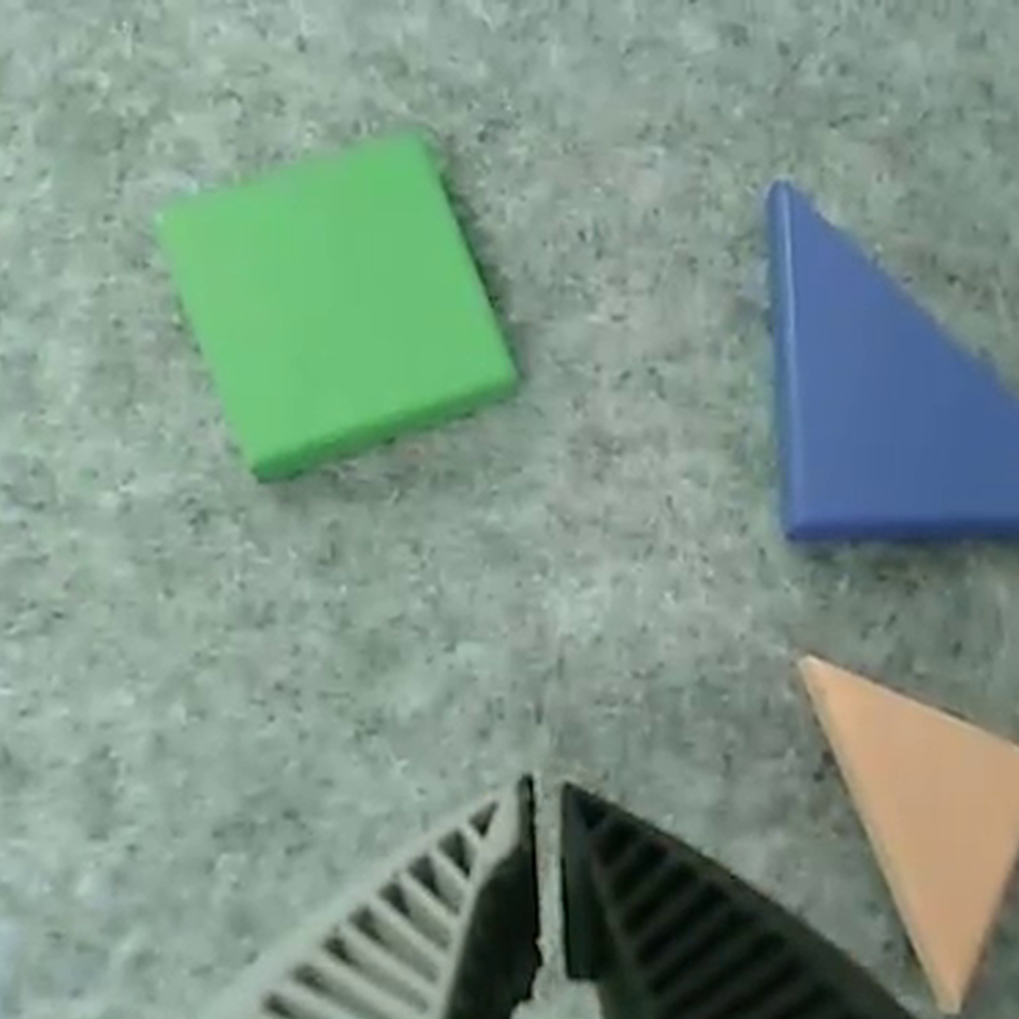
How wide does the hand have to open to take the green square?
Answer: I'd say 1.3 inches.
